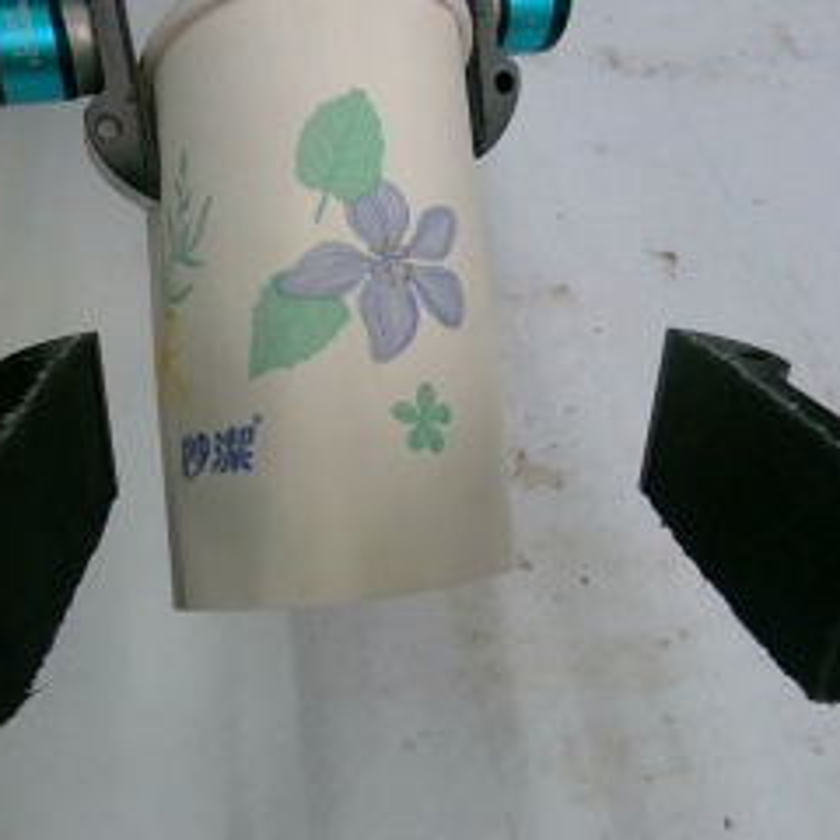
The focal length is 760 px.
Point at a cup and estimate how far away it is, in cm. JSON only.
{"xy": [330, 334], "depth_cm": 9.8}
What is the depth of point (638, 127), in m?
0.33
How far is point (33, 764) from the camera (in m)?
0.18
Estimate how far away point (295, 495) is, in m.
0.10
